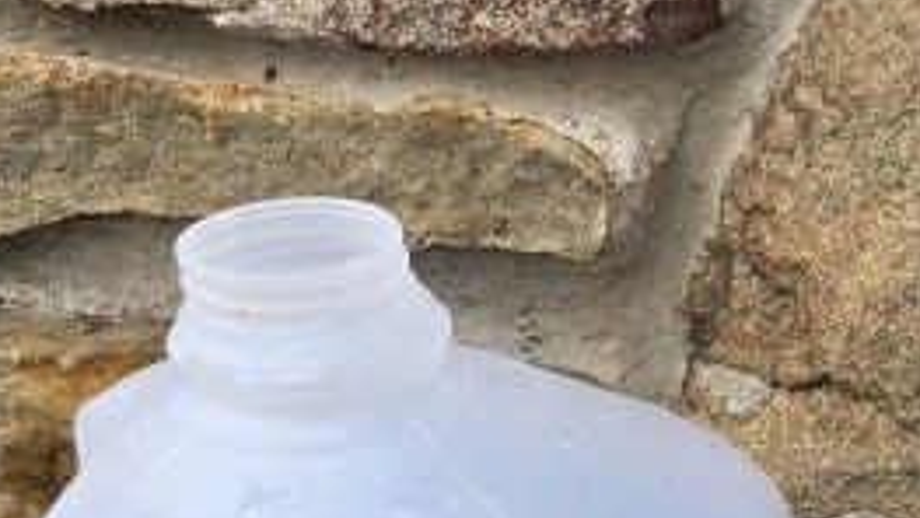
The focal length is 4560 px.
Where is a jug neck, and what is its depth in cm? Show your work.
Location: (302, 309)
Edges: (183, 292), (449, 327)
Size in pixels = √((449 − 183)² + (327 − 292)²) = 268 px
Physical size ≈ 4.6 cm
Distance = focal length × physical size ÷ size in pixels = 4560 × 4.6 ÷ 268 = 78.3 cm
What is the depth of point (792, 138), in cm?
87.3
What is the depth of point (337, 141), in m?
0.882
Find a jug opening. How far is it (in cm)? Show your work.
Location: (292, 257)
Edges: (180, 264), (404, 246)
Size in pixels = √((404 − 180)² + (264 − 246)²) = 225 px
Physical size ≈ 3.9 cm
Distance = focal length × physical size ÷ size in pixels = 4560 × 3.9 ÷ 225 = 79.0 cm
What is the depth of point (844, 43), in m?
0.862
